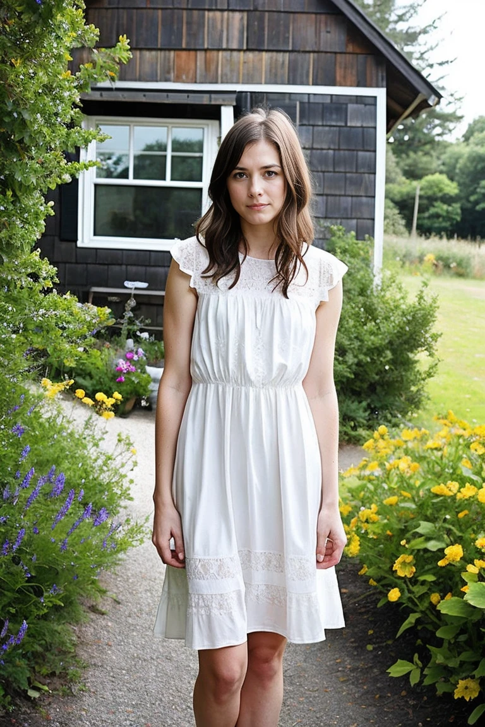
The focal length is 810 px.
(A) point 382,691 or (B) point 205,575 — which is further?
(A) point 382,691

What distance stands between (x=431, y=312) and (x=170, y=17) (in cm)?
420

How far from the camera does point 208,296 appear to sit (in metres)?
2.11

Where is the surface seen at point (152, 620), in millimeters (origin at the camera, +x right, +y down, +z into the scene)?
(-413, 1177, 3711)

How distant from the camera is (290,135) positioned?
2.12m

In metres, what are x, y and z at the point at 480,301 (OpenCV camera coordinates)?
(4.82, -1.25, 16.38)

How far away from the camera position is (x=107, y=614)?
368 centimetres

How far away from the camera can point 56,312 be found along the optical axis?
3182 mm

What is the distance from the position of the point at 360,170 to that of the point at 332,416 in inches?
271

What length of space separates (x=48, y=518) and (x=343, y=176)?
21.1 feet

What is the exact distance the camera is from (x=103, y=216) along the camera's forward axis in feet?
30.7

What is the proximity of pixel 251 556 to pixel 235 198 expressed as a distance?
3.05 ft

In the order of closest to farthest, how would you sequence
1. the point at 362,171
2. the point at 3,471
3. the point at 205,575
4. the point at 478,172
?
the point at 205,575 < the point at 3,471 < the point at 362,171 < the point at 478,172

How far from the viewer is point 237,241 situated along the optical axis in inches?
86.8

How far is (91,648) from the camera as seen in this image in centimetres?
335

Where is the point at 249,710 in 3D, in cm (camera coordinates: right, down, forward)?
(2, 94, 220)

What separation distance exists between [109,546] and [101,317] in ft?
3.19

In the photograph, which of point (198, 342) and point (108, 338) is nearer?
point (198, 342)

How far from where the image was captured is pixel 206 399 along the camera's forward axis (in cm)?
211

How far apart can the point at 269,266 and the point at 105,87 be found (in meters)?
7.33

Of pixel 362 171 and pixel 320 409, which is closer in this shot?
pixel 320 409

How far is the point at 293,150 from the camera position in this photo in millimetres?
2127

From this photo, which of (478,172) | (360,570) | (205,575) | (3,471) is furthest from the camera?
(478,172)
